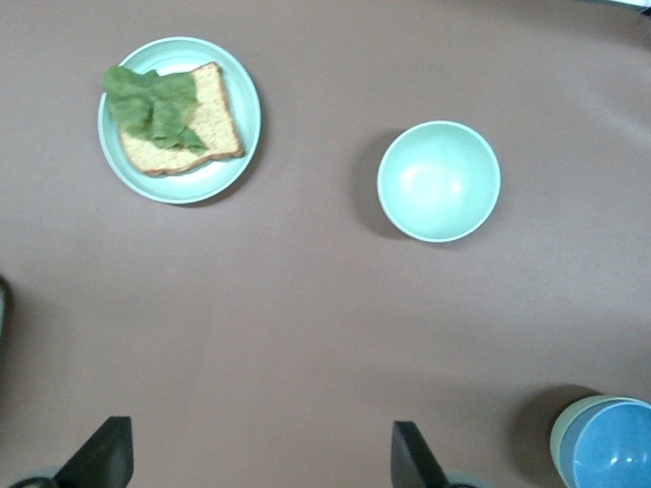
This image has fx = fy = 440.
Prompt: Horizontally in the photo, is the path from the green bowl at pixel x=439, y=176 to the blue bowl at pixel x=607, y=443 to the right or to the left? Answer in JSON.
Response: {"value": "right"}

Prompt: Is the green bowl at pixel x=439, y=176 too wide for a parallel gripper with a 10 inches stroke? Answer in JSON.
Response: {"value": false}

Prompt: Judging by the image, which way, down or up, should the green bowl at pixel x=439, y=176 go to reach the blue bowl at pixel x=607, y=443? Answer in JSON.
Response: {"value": "down"}

